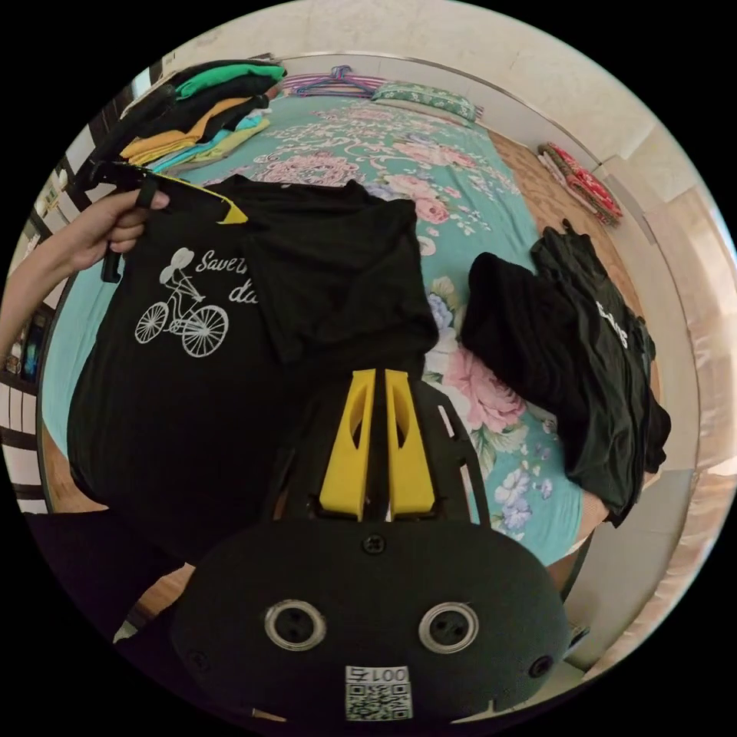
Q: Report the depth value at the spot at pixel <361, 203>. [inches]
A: Maybe 13.1in.
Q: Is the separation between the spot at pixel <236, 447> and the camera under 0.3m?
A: yes
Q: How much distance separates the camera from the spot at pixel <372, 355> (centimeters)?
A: 27.2cm or so.
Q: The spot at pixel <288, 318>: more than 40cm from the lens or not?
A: no
